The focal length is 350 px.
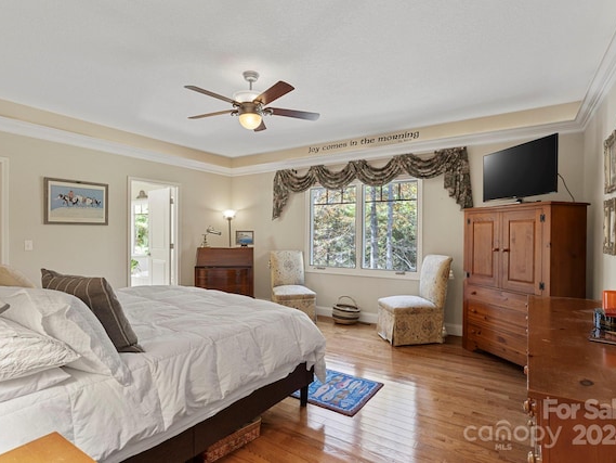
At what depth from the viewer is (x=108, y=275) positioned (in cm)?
462

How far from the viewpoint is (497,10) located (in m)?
2.12

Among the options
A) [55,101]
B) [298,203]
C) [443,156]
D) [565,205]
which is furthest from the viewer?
[298,203]

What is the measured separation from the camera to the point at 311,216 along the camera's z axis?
219 inches

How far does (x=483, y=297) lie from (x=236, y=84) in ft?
10.7

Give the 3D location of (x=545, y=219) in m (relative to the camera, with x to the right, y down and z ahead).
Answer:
(2.10, -0.11, 3.07)

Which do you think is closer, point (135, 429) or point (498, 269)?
point (135, 429)

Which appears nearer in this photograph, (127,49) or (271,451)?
(271,451)

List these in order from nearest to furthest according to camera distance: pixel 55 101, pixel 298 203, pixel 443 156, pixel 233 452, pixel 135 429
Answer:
pixel 135 429 < pixel 233 452 < pixel 55 101 < pixel 443 156 < pixel 298 203

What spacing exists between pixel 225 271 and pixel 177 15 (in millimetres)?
3743

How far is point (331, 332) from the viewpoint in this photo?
4558 mm

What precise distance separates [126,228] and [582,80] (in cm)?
539

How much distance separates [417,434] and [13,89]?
4.58 m

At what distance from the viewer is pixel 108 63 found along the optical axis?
9.23ft

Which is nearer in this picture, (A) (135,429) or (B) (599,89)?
(A) (135,429)

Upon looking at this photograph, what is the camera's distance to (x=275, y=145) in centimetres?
554

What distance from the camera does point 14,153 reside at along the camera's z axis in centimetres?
373

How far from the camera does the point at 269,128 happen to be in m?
4.62

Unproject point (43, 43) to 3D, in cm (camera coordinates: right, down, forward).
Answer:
(-193, -137, 253)

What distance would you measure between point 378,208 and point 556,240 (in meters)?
2.32

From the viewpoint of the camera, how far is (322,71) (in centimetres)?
293

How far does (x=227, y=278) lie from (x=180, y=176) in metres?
1.80

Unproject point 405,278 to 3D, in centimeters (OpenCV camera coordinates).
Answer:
(133, 63, 470)
